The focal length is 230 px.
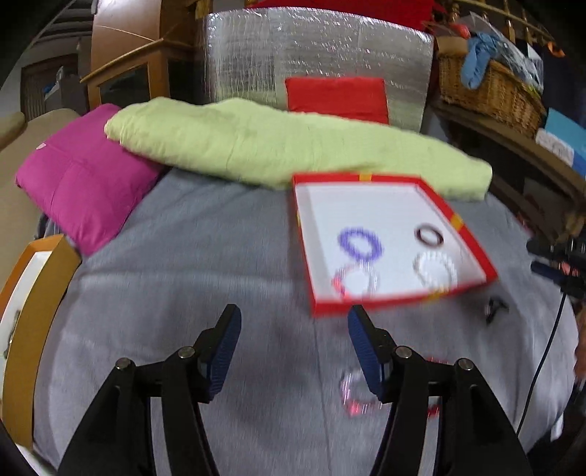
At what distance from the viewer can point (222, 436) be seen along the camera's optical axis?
0.414ft

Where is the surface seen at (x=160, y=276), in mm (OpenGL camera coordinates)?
(-164, -31, -243)

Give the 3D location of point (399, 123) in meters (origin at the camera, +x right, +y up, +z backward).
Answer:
(0.480, 0.580, -0.812)

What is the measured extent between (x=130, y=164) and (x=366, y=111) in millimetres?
813

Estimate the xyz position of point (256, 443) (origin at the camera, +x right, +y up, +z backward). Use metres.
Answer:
(-0.028, -0.148, -0.125)

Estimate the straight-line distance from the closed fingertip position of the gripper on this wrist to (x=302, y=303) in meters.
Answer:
0.10

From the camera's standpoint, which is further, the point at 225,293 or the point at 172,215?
the point at 172,215

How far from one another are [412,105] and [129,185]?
3.519ft

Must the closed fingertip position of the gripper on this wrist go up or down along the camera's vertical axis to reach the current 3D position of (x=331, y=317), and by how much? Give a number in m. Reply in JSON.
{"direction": "down", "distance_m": 0.031}

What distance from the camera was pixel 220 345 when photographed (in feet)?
0.26

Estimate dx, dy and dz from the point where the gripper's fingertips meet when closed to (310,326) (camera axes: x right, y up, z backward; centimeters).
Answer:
(1.7, -3.7, -7.8)

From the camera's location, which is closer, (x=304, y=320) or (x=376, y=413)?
(x=376, y=413)

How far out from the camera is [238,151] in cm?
34.7

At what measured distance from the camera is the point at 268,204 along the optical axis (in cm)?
36.5

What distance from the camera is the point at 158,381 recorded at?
60 millimetres

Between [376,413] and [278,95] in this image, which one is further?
[278,95]

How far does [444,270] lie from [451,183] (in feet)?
0.88

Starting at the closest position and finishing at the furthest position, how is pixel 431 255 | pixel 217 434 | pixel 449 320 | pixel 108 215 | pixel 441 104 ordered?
pixel 217 434, pixel 449 320, pixel 431 255, pixel 108 215, pixel 441 104

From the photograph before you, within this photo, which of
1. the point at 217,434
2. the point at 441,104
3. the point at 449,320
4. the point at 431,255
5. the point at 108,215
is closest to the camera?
the point at 217,434

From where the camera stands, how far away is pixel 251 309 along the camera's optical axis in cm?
22.0

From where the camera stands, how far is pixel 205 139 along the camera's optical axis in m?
0.33

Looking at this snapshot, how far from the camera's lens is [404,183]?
0.40 m

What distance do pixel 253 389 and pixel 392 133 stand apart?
0.56 m

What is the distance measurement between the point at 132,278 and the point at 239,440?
22.9 cm

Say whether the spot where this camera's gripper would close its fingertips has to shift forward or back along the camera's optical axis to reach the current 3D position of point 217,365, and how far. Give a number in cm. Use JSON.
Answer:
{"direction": "back", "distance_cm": 6.0}

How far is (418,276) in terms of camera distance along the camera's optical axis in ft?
0.80

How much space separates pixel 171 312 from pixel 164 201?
0.24 metres
